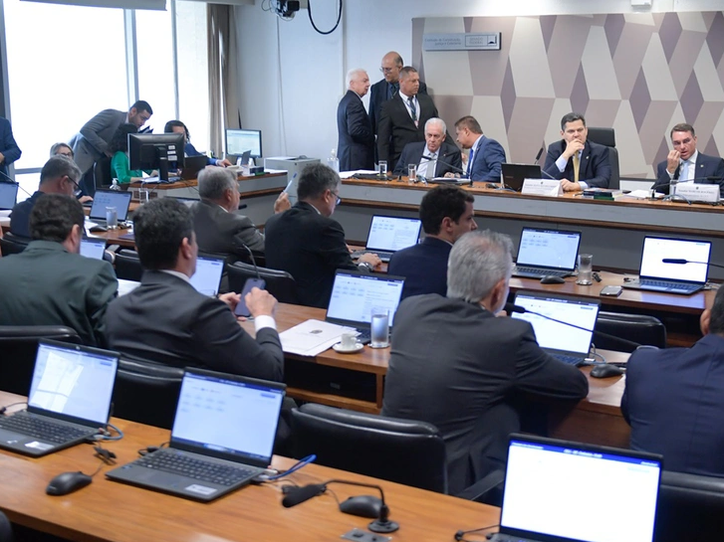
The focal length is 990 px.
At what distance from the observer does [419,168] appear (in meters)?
8.23

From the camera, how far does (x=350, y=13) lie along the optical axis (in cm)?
1111

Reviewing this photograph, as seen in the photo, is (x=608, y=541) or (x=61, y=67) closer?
(x=608, y=541)

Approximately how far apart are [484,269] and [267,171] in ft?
22.5

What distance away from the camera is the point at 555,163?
7.54m

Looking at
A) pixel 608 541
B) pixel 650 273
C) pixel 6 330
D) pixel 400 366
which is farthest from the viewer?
pixel 650 273

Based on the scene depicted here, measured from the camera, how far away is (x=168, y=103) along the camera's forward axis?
38.8 ft

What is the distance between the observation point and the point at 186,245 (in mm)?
3284

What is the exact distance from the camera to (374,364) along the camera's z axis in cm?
360

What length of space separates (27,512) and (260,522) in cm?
55

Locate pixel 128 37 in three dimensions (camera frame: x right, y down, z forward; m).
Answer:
(-2.58, -2.61, 11.30)

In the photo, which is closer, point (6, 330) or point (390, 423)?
point (390, 423)

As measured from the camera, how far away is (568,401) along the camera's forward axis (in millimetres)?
2987

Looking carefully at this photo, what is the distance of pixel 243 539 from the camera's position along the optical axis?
2141 mm

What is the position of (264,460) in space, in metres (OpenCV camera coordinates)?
(-0.25, 0.48, 2.53)

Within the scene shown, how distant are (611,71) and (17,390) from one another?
23.4 ft

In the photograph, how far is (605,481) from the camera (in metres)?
2.00

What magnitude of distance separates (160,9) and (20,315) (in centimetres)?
770

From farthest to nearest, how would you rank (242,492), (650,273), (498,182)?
(498,182)
(650,273)
(242,492)

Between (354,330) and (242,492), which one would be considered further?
(354,330)

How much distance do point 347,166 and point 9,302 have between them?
21.5 feet

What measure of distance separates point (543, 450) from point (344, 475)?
24.0 inches

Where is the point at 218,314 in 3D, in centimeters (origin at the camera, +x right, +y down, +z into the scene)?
(-45, 14, 313)
